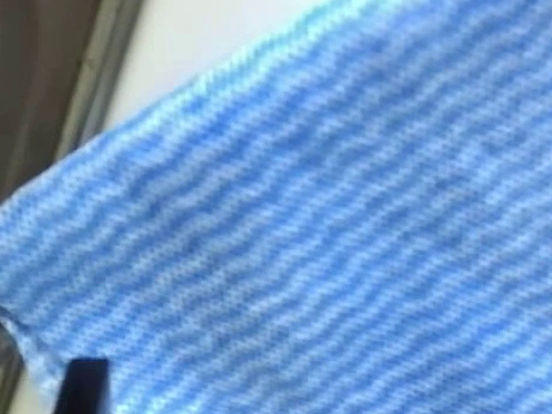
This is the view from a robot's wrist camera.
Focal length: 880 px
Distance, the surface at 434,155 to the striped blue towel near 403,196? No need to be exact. Around 0.01 metres
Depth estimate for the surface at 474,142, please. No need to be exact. Around 0.20 metres
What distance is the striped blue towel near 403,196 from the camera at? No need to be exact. Around 0.20 metres
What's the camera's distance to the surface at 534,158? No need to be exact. Around 0.20 metres
